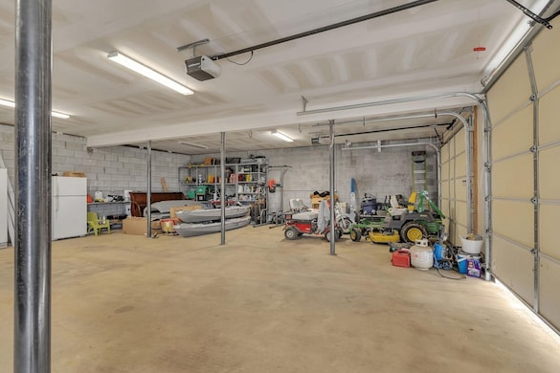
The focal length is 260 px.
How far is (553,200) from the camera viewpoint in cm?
212

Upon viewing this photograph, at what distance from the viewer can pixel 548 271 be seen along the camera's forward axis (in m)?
2.19

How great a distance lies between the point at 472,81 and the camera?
13.1 feet

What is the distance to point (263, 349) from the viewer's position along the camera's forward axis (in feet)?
6.65

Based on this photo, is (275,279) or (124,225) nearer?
(275,279)

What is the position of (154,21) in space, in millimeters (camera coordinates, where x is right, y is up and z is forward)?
(-1273, 1683, 2741)

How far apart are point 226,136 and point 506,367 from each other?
7489 millimetres

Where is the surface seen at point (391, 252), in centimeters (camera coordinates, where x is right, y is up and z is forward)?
(218, -129, 500)

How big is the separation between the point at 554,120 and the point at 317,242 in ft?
16.1

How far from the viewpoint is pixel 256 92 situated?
4.64 metres

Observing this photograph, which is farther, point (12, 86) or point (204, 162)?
point (204, 162)

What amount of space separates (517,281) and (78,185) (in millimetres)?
9475

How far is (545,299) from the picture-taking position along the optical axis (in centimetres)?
226

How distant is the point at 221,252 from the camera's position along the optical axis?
5.43 meters

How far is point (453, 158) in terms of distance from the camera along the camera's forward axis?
19.2 feet

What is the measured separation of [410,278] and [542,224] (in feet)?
5.67

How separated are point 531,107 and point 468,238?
2056 mm

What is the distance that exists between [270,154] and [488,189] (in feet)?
24.9

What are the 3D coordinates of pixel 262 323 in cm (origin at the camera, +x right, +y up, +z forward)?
(-16, -129, 243)

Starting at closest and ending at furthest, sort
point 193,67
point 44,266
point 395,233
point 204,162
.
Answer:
point 44,266, point 193,67, point 395,233, point 204,162

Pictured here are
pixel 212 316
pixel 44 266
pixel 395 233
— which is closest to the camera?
pixel 44 266

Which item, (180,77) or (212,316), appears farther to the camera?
(180,77)

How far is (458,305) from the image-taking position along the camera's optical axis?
108 inches
